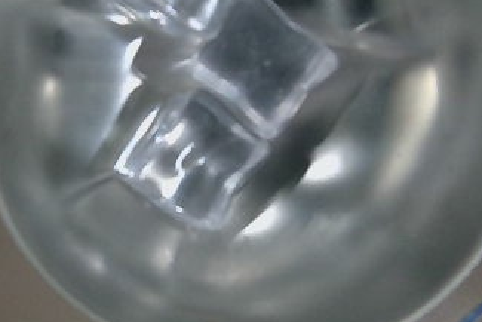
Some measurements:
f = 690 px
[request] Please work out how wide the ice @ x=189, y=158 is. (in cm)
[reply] around 2 cm
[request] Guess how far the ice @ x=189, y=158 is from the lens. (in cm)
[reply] around 13 cm
